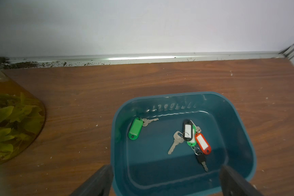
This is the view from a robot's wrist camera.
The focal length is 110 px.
the storage box near column 236, row 133 left-right relation to gripper ... right
left or right from the gripper to the keys near column 192, row 137 ... right
the keys near column 192, row 137 offset from the fingertips along pointing direction (mm) ... 136
the storage box near column 236, row 133 approach depth from fingertips (mm) ... 128
